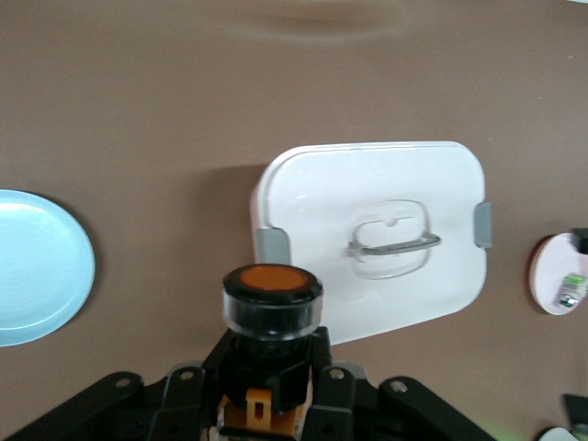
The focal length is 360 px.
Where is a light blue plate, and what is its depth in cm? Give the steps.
Position in the image: (46, 248)
Opposite edges: (47, 200), (47, 333)
Size in the image = 333 − 200 = 133 px
Physical size ≈ 16.4 cm
Depth = focal length × physical size / size in the image = 360 × 16.4 / 133 = 44.4 cm
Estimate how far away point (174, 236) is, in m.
0.497
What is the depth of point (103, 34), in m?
0.449
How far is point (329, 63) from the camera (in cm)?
56.4
